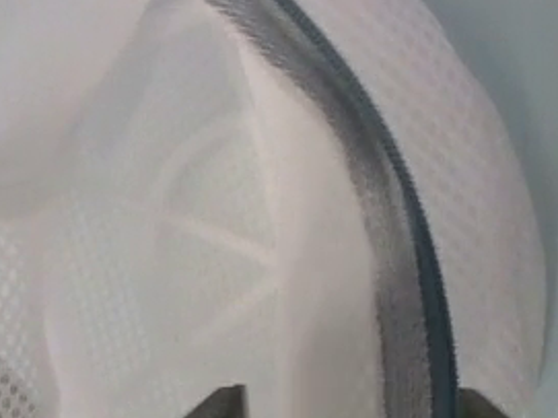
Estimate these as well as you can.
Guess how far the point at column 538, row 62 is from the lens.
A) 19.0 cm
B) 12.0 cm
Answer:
A) 19.0 cm
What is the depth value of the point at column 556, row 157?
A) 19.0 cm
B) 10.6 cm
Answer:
A) 19.0 cm
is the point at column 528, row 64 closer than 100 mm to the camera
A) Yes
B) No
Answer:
B) No
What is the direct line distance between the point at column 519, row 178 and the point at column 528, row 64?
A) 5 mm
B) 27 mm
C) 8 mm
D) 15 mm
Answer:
B) 27 mm
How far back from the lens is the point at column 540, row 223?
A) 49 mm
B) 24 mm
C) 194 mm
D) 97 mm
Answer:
C) 194 mm
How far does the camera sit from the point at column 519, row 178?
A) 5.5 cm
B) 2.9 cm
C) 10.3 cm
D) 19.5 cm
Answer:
D) 19.5 cm
